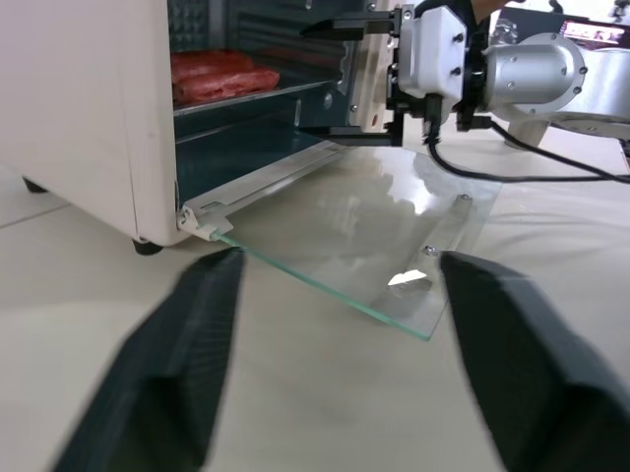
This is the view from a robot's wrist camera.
3D distance between pixel <534, 91> and pixel <315, 50> = 0.202 m
pixel <343, 70> camera distance = 0.387 m
pixel <137, 130> depth from viewpoint = 0.190 m
real distance pixel <445, 276> to pixel <137, 130> = 0.164 m
farther item, pixel <315, 50> vs pixel <445, 276> = Pixel <315, 50>
